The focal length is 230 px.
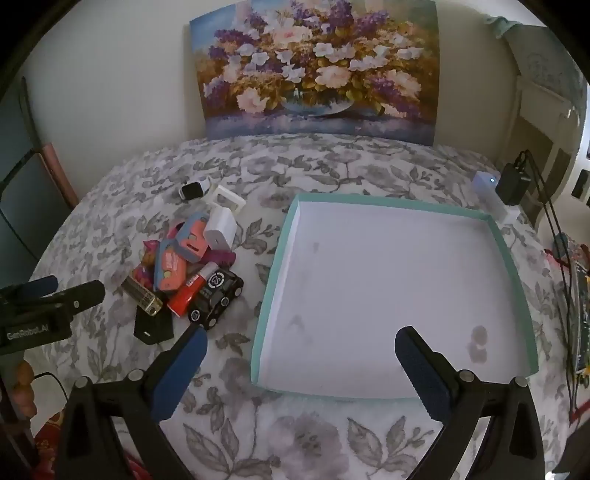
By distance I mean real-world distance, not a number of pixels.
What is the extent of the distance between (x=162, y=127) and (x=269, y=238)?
67.1 centimetres

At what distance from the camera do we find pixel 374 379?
17.2 centimetres

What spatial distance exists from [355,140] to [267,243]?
0.337 m

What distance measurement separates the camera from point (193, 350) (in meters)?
0.087

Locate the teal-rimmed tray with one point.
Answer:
(507, 260)

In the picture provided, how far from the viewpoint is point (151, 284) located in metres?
0.243

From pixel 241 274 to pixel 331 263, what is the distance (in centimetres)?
10.3

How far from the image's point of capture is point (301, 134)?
47.7cm

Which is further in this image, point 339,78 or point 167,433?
point 339,78

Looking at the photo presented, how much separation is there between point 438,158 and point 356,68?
264 millimetres

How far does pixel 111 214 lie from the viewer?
0.390 meters

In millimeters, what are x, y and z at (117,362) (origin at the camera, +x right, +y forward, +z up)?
(-222, 190, -126)

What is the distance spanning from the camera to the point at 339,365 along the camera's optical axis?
0.604ft

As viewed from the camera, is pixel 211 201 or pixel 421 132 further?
pixel 421 132

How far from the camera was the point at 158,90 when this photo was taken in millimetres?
469

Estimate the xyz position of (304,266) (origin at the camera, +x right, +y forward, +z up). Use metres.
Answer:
(0.006, 0.251, -0.007)

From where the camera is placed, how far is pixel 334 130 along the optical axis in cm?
46.3

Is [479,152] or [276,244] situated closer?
[276,244]
